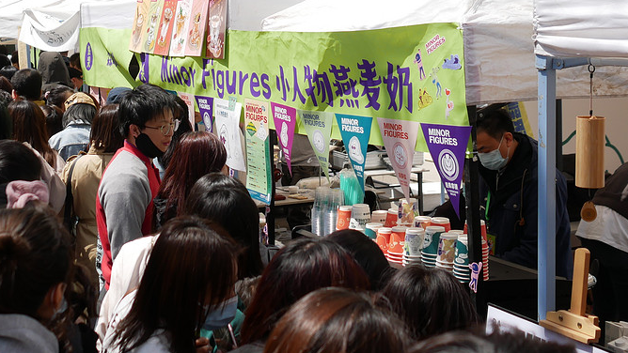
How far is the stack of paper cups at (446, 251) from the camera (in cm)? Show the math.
Opposite edges: (451, 230), (443, 268)
True size ~ 21.4 cm
Apparent size = sqrt((451 - 443)**2 + (268 - 230)**2) = 39 px
Focal length ~ 760 px
Depth = focal length * true size / apparent size = 760 * 21.4 / 39 = 417.0 cm
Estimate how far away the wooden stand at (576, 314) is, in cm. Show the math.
Opposite edges: (580, 247), (580, 342)
True size ~ 38.0 cm
Apparent size = 342 - 247 = 95 px
Depth = focal length * true size / apparent size = 760 * 38.0 / 95 = 304.0 cm
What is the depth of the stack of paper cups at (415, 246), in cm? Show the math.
Opposite edges: (415, 227), (411, 264)
True size ~ 21.3 cm
Apparent size = sqrt((415 - 411)**2 + (264 - 227)**2) = 37 px
Depth = focal length * true size / apparent size = 760 * 21.3 / 37 = 437.5 cm
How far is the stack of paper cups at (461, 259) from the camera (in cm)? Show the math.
Opposite edges: (461, 233), (461, 282)
True size ~ 26.0 cm
Apparent size = 282 - 233 = 49 px
Depth = focal length * true size / apparent size = 760 * 26.0 / 49 = 403.3 cm
